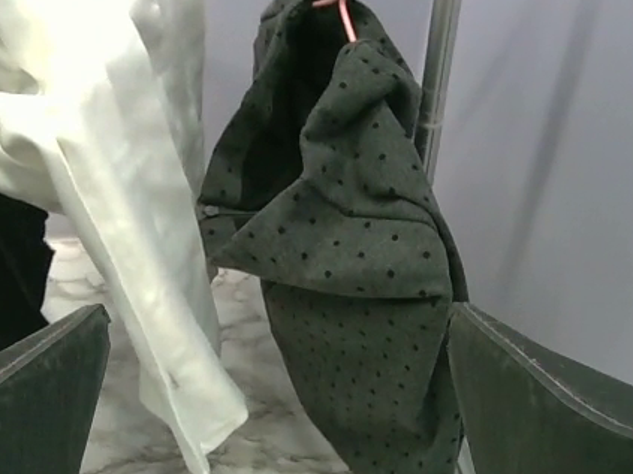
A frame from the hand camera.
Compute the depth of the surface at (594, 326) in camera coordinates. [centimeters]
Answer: 48 cm.
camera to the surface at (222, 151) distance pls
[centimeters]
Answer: 48 cm.
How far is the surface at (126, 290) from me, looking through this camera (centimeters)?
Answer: 31 cm.
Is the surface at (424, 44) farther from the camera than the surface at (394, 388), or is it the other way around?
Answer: The surface at (424, 44).
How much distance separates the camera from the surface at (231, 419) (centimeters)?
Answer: 35 cm.
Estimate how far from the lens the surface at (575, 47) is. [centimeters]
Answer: 49 cm.
